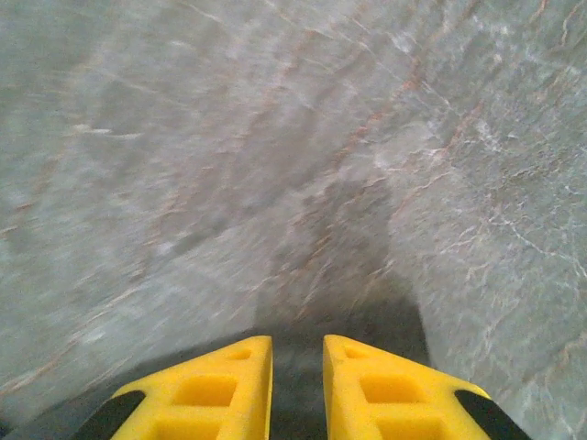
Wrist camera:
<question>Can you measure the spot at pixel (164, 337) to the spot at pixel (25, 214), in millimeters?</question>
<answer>approx 68mm</answer>
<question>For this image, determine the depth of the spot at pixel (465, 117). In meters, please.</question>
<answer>Around 0.109m.</answer>
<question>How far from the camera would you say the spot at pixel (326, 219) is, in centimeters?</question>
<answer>Depth: 11.5cm.</answer>
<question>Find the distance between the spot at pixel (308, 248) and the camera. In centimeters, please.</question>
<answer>I'd estimate 11.6cm.</answer>
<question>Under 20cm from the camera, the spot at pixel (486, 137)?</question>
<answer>yes</answer>
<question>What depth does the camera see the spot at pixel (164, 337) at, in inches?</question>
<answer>4.8in from the camera.</answer>
